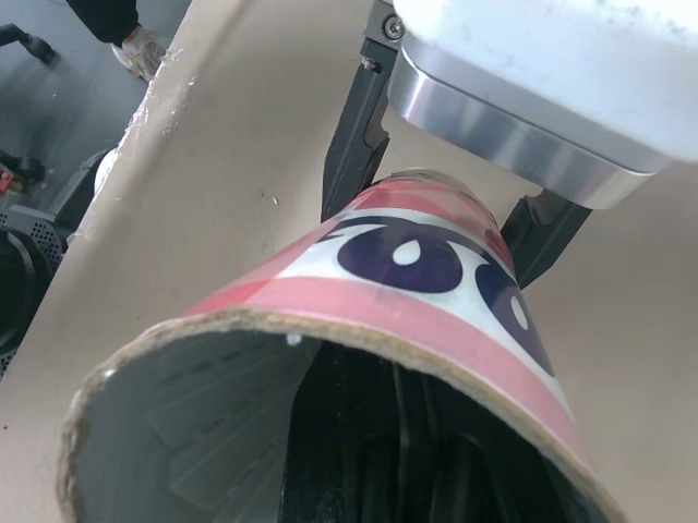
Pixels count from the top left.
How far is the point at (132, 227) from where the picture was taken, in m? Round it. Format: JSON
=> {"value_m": 0.21}
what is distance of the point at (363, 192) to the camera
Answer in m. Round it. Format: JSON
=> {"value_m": 0.12}
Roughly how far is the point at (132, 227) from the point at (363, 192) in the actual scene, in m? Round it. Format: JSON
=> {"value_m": 0.15}
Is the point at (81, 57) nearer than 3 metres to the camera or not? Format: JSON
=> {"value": true}
